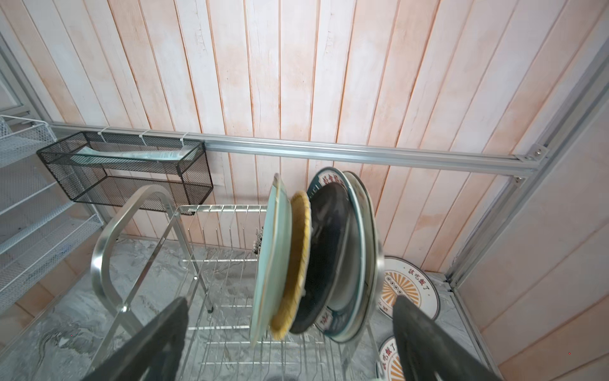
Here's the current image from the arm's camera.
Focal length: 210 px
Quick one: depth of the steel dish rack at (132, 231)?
I'd say 78.8 cm.
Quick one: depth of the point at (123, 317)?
I'd say 26.1 cm.
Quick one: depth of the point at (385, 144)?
I'd say 51.0 cm.
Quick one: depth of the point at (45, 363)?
I'd say 48.3 cm.
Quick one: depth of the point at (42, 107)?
I'd say 56.2 cm.
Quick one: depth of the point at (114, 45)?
I'd say 47.4 cm.
